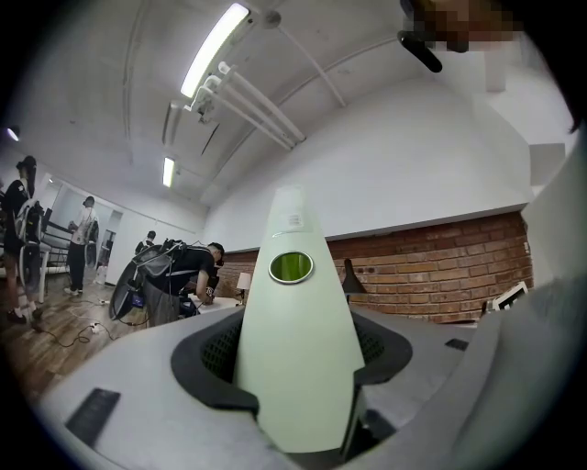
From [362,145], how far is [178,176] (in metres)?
4.050

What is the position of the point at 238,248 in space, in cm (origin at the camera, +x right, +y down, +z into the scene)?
(-79.2, 17.7, 187.1)

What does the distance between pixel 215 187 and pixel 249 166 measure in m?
1.333

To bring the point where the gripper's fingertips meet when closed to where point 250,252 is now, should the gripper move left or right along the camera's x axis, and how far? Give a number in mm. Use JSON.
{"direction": "left", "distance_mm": 607}

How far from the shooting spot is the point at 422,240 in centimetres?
65.7

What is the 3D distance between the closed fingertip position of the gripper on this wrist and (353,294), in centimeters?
54.6

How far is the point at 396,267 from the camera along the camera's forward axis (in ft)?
2.370

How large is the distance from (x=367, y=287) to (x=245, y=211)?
1.903 m

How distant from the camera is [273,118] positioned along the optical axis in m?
1.490

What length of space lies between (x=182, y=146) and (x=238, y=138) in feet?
3.090

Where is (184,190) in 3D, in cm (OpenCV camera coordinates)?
(-324.4, -134.6, 338.3)

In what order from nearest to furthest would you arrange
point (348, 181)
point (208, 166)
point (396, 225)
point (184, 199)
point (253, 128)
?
point (396, 225) → point (348, 181) → point (253, 128) → point (208, 166) → point (184, 199)

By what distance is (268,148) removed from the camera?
2111 mm

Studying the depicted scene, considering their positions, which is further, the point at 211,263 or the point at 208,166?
the point at 208,166

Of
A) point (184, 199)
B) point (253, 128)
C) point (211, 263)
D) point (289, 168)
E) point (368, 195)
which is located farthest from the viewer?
point (184, 199)

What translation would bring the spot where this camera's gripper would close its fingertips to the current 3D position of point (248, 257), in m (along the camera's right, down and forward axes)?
(-0.652, 0.250, 1.760)

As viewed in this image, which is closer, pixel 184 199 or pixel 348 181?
pixel 348 181

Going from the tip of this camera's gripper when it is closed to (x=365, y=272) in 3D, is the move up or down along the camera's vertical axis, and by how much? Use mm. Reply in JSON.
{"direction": "down", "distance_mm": 188}

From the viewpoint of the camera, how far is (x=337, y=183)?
104.9cm

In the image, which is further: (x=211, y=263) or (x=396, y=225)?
(x=211, y=263)

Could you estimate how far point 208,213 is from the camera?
419.8 cm

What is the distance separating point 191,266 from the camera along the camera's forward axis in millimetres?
952

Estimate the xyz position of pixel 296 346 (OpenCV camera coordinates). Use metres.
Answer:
(0.002, 0.070, 0.074)

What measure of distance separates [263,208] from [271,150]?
1.208 meters

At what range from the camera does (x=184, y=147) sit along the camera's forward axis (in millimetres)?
1680

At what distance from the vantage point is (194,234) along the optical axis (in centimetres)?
387.2

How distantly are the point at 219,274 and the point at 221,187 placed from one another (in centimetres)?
216.7
